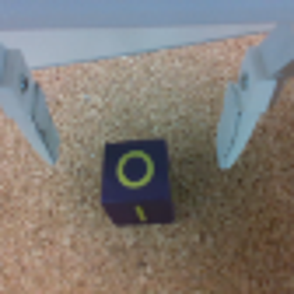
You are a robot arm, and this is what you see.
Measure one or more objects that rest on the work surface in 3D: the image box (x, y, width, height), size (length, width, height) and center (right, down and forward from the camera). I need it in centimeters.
- dark purple cube: [102, 140, 73, 84], [3.5, 3.5, 3.4], [-0.4, 2.1, 20.2] cm

